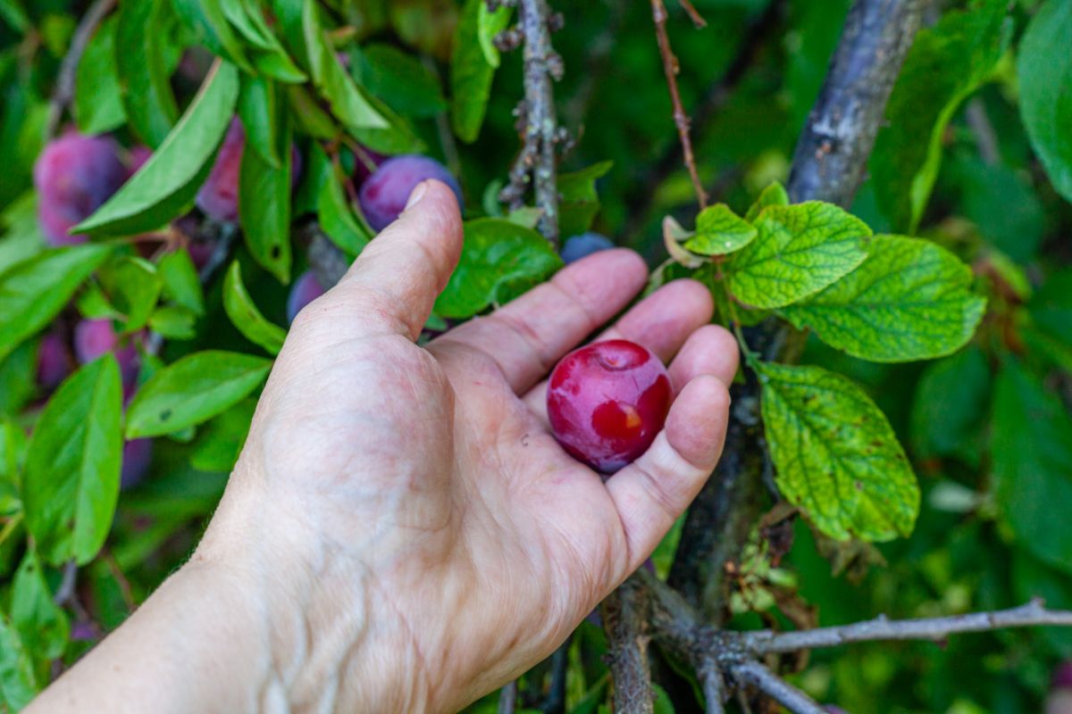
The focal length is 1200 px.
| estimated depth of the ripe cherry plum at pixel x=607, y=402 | 13.0 inches. |
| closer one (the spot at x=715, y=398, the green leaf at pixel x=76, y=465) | The spot at x=715, y=398. |
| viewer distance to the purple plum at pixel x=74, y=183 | 17.8 inches. |
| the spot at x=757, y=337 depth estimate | 14.5 inches. |
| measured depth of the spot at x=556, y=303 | 14.6 inches. |
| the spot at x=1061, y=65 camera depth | 14.1 inches. |
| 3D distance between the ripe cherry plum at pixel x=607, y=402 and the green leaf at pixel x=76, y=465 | 6.8 inches. |
